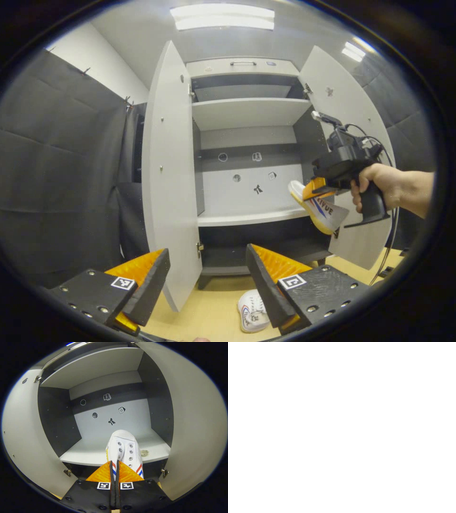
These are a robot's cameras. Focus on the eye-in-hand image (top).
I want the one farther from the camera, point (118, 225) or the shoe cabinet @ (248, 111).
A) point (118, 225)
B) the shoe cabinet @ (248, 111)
A)
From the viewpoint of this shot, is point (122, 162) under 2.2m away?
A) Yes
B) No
A)
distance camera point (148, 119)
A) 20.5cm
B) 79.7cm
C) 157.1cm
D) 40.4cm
A)
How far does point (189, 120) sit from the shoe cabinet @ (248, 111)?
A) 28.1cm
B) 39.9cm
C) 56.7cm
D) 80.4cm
A)
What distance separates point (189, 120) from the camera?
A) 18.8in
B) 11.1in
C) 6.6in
A)
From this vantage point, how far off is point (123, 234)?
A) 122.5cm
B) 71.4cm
B)
